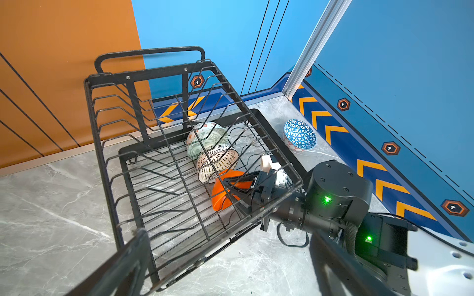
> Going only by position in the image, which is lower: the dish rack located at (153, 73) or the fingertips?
the fingertips
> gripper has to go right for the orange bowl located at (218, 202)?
no
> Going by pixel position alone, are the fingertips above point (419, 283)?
yes
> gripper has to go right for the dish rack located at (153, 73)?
no
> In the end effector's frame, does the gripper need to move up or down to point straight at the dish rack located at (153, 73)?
up
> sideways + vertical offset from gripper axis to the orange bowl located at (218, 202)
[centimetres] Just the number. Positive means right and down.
(-2.7, 19.7)
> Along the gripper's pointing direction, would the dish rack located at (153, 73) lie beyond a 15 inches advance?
no
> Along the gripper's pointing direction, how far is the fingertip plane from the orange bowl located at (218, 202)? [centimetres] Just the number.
22.8
